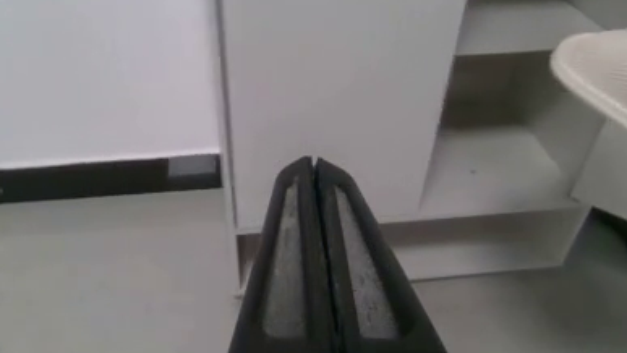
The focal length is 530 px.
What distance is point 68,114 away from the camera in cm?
75.1

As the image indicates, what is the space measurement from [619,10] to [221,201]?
582mm

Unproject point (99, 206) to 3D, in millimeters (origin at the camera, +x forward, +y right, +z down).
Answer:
(813, -344, 48)

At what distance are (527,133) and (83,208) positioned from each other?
0.692 m

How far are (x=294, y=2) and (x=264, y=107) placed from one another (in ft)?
0.352

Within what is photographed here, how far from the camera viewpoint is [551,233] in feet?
2.603

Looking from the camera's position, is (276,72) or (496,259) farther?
(496,259)

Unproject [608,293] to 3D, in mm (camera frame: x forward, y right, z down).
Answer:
(779, 421, 169)

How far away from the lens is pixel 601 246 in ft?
2.750

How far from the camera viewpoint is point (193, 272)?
738 millimetres

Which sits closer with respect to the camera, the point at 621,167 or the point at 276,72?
the point at 276,72

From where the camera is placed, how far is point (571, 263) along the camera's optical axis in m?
0.813

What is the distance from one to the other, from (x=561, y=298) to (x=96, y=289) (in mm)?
656

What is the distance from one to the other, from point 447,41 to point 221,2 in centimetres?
22.2

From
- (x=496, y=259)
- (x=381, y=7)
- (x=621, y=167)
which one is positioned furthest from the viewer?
(x=496, y=259)

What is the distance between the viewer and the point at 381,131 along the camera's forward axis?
57.7 cm

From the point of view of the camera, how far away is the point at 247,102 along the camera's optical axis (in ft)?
1.704

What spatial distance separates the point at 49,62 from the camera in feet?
2.300

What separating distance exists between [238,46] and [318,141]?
0.140m

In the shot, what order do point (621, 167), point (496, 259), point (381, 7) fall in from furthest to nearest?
point (496, 259) > point (621, 167) > point (381, 7)

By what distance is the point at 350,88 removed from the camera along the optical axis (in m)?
0.536

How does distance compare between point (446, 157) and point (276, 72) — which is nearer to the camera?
point (276, 72)

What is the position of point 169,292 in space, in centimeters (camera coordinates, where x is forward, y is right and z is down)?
(71.0, -20.2, 16.1)
